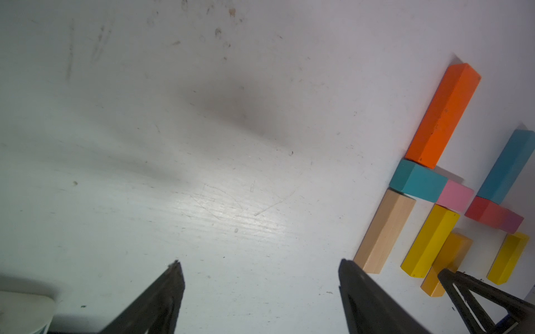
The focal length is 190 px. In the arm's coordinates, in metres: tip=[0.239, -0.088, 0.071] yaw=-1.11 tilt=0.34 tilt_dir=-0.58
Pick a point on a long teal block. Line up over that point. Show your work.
Long teal block: pixel (415, 180)
Where the gripper would land: (243, 207)
Offset right in the picture ~ 0.167 m
Offset up in the picture ~ 0.009 m
Picture right, in the arm's axes = (cos(yaw), sin(yaw)) = (cos(-1.11), sin(-1.11)) = (0.445, -0.896)
Picture up, in the arm's axes = (-sin(yaw), cos(yaw)) = (0.896, 0.445)
Move = offset right * picture right + offset up * picture up = 0.167 * (0.445, -0.896) + 0.009 * (0.896, 0.445) = (0.082, -0.146) m
New position = tip + move = (0.239, -0.088) + (0.082, -0.146) = (0.321, -0.234) m
Distance to move = sqrt(0.082**2 + (-0.146)**2) = 0.167 m
Lined up before moving (within 0.02 m)? 0.167 >= 0.02, so no
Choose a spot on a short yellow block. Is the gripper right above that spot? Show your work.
Short yellow block: pixel (439, 224)
Where the gripper would land: (243, 207)
Offset right in the picture ~ 0.232 m
Offset up in the picture ~ -0.053 m
Picture right, in the arm's axes = (cos(yaw), sin(yaw)) = (cos(-1.11), sin(-1.11)) = (0.445, -0.896)
Picture up, in the arm's axes = (-sin(yaw), cos(yaw)) = (0.896, 0.445)
Move = offset right * picture right + offset up * picture up = 0.232 * (0.445, -0.896) + (-0.053) * (0.896, 0.445) = (0.056, -0.231) m
New position = tip + move = (0.239, -0.088) + (0.056, -0.231) = (0.295, -0.319) m
Distance to move = sqrt(0.056**2 + (-0.231)**2) = 0.238 m
Lined up (within 0.02 m)? 0.238 >= 0.02, so no
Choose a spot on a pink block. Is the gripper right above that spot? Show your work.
Pink block: pixel (456, 196)
Where the gripper would land: (243, 207)
Offset right in the picture ~ 0.244 m
Offset up in the picture ~ -0.019 m (measured parallel to the ground, though from here the point appears above the landing spot)
Picture right, in the arm's axes = (cos(yaw), sin(yaw)) = (cos(-1.11), sin(-1.11)) = (0.445, -0.896)
Picture up, in the arm's axes = (-sin(yaw), cos(yaw)) = (0.896, 0.445)
Move = offset right * picture right + offset up * picture up = 0.244 * (0.445, -0.896) + (-0.019) * (0.896, 0.445) = (0.092, -0.227) m
New position = tip + move = (0.239, -0.088) + (0.092, -0.227) = (0.331, -0.315) m
Distance to move = sqrt(0.092**2 + (-0.227)**2) = 0.245 m
Lined up (within 0.02 m)? 0.245 >= 0.02, so no
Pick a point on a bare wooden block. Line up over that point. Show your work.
Bare wooden block: pixel (396, 205)
Where the gripper would land: (243, 207)
Offset right in the picture ~ 0.153 m
Offset up in the picture ~ -0.016 m
Picture right, in the arm's axes = (cos(yaw), sin(yaw)) = (cos(-1.11), sin(-1.11)) = (0.445, -0.896)
Picture up, in the arm's axes = (-sin(yaw), cos(yaw)) = (0.896, 0.445)
Move = offset right * picture right + offset up * picture up = 0.153 * (0.445, -0.896) + (-0.016) * (0.896, 0.445) = (0.054, -0.144) m
New position = tip + move = (0.239, -0.088) + (0.054, -0.144) = (0.293, -0.232) m
Distance to move = sqrt(0.054**2 + (-0.144)**2) = 0.154 m
Lined up before moving (within 0.02 m)? 0.154 >= 0.02, so no
